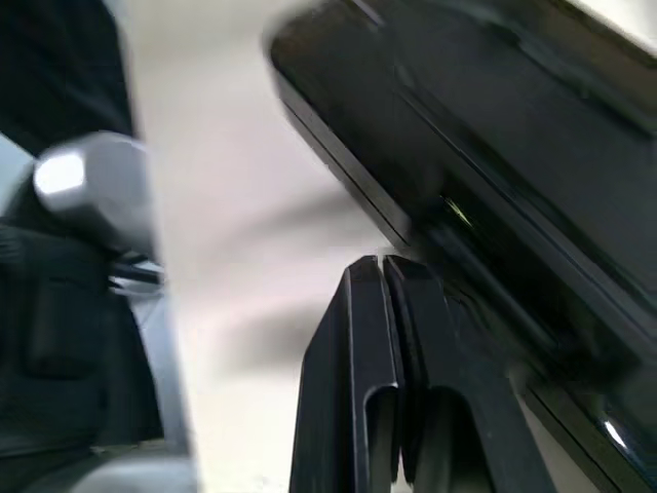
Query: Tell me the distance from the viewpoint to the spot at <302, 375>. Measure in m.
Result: 0.06
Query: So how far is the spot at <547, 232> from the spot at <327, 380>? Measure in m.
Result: 0.05
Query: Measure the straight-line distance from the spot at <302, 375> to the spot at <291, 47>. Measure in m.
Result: 0.09
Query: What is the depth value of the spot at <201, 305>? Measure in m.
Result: 0.12
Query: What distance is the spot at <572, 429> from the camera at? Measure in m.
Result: 0.08
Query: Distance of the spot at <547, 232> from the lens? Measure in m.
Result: 0.08
